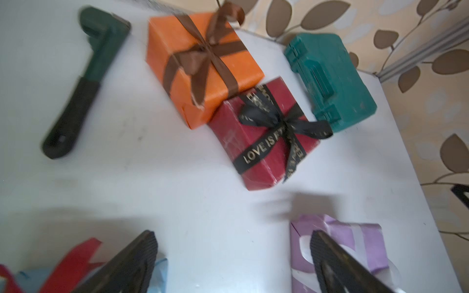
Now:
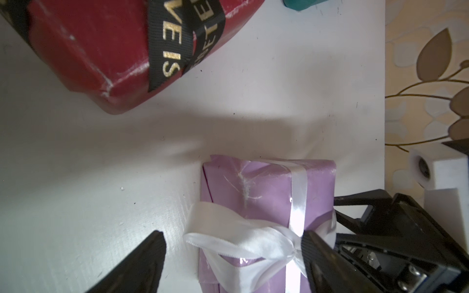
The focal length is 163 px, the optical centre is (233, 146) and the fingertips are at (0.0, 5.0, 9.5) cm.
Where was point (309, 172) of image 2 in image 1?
[362, 228]
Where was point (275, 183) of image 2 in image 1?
[342, 230]
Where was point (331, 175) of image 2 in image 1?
[378, 232]
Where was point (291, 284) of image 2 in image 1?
out of view
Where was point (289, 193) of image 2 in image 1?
[352, 238]
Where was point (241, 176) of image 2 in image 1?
[325, 223]
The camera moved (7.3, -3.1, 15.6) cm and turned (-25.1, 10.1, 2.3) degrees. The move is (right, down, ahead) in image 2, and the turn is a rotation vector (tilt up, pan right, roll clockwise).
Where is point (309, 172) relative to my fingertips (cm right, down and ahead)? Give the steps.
Match in image 1: (362, 228)
Lens distortion: small, but non-square pixels can throw off triangulation
Depth by eye ≈ 15.3 cm
Right of the camera = (x − centre x) × depth ÷ focal length = (309 − 233) × 15.3 ÷ 163 = 7.1 cm
Down from the camera = (y − centre y) × depth ÷ focal length = (172 − 146) × 15.3 ÷ 163 = 2.4 cm
Offset = (right, down, depth) − fingertips = (7.1, 2.4, 15.3) − (0.0, 5.0, 9.5) = (7.1, -2.6, 5.8) cm
If I closed now, would that point be between the fingertips? no
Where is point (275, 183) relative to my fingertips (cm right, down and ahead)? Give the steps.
Match in image 1: (342, 230)
Lens distortion: small, but non-square pixels can throw off triangulation
Depth by eye ≈ 12.7 cm
Right of the camera ≈ 3.2 cm
Down from the camera ≈ 2.7 cm
Offset = (right, down, depth) − fingertips = (3.2, 2.7, 12.7) − (0.0, 5.0, 9.5) = (3.2, -2.3, 3.2) cm
If I closed now, would that point be between the fingertips? no
